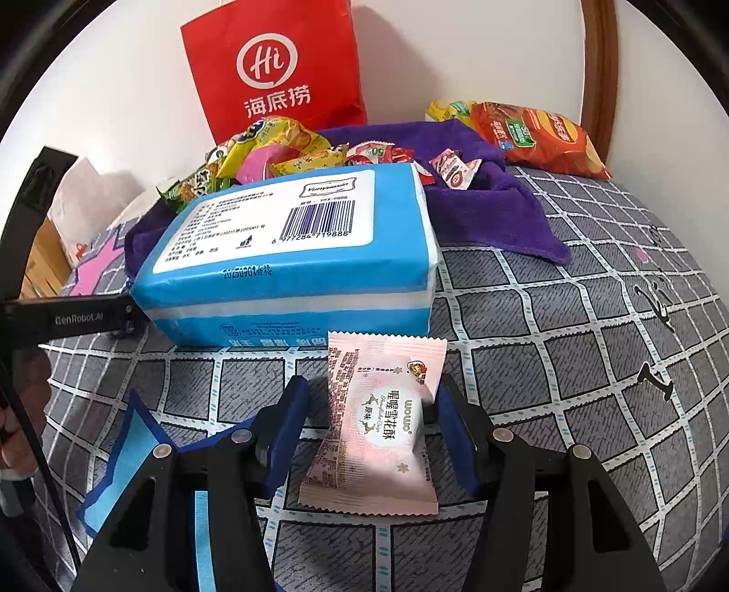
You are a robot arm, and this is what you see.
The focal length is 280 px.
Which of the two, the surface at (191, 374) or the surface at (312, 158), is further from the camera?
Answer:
the surface at (312, 158)
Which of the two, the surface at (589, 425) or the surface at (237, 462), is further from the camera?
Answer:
the surface at (589, 425)
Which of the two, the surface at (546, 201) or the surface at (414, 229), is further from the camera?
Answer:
the surface at (546, 201)
